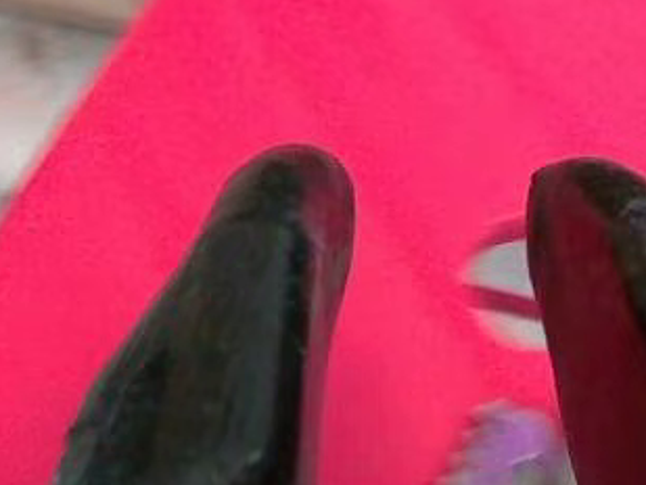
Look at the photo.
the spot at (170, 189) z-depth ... 21 cm
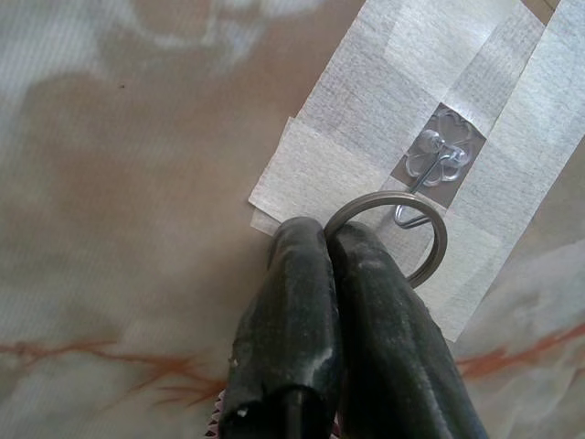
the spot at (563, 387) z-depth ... 18 cm
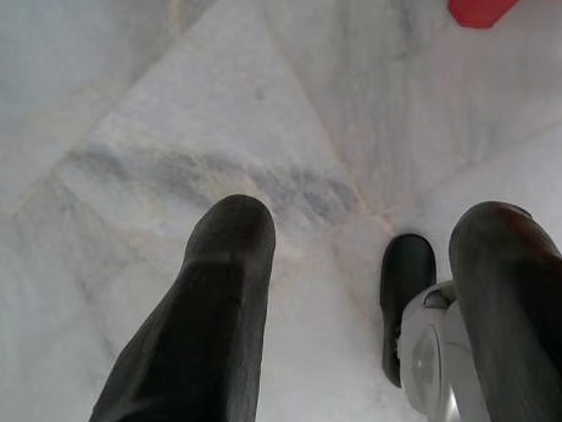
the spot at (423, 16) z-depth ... 66 cm
